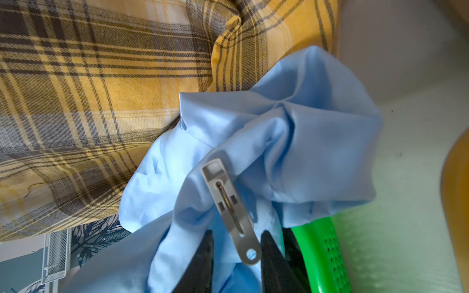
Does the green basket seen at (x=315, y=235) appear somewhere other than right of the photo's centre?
No
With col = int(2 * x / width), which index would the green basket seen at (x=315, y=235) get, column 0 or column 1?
Column 1
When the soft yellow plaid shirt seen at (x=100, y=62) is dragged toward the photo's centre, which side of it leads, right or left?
Right
